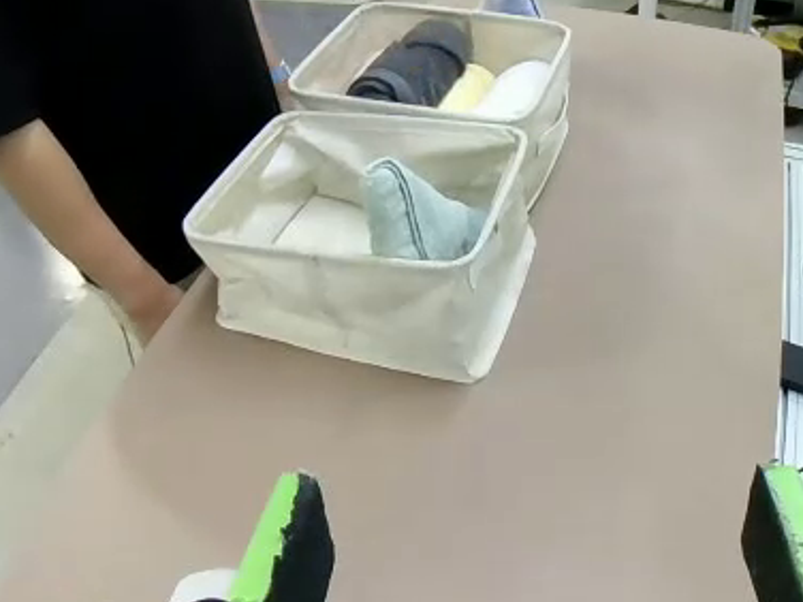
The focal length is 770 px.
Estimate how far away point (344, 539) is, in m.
0.573
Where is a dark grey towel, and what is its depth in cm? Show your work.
Position in the image: (419, 67)
Endpoints: (391, 46), (443, 98)
Apparent span = sqrt((443 - 391)^2 + (98 - 46)^2) = 74 px
Physical span ≈ 8.3 cm
Distance = focal length * physical span / apparent span = 770 * 8.3 / 74 = 86.4 cm
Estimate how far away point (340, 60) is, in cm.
91.5
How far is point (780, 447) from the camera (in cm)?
80.3
